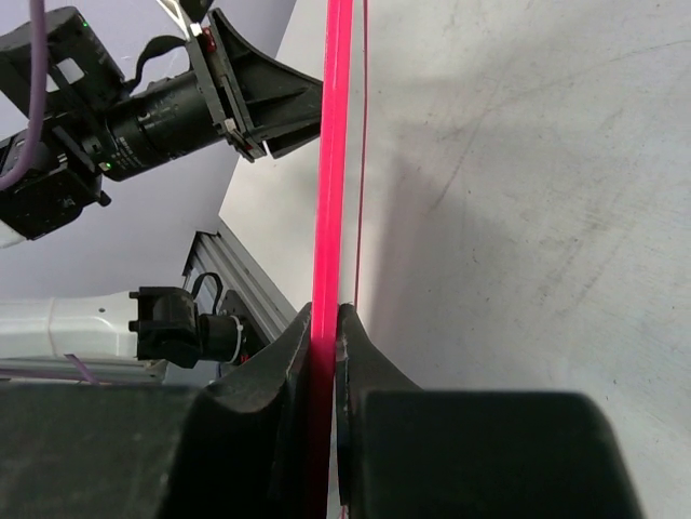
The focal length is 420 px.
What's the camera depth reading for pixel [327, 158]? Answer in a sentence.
That's 10.1 centimetres.
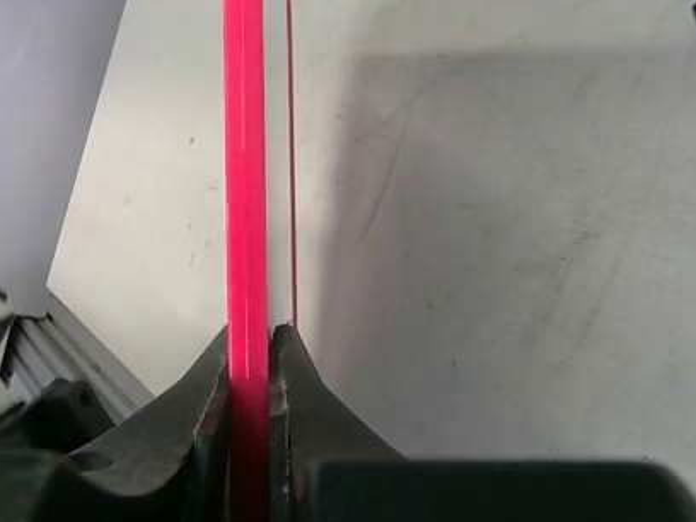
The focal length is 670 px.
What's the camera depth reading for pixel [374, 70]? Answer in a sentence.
That's 41.1 centimetres.
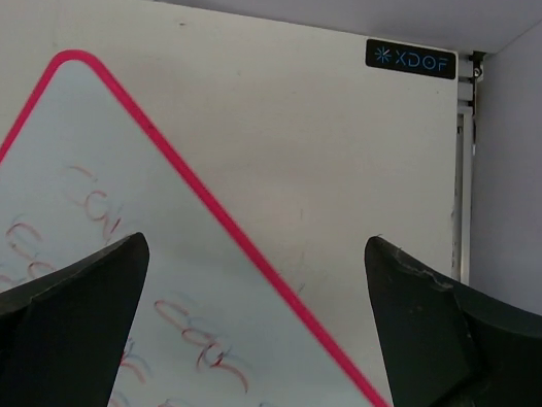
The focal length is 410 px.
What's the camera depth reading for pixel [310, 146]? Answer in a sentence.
That's 43.9 centimetres.
